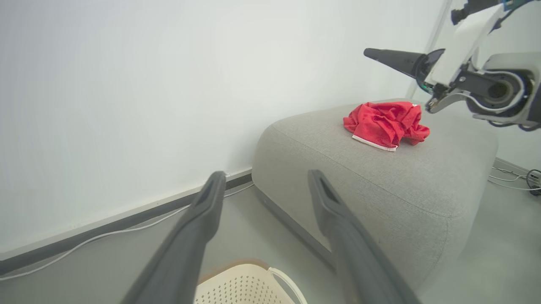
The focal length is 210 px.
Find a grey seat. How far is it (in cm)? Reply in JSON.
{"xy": [380, 181], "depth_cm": 42.7}
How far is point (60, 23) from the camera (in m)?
0.352
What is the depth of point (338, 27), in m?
0.807
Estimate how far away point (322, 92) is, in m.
0.961
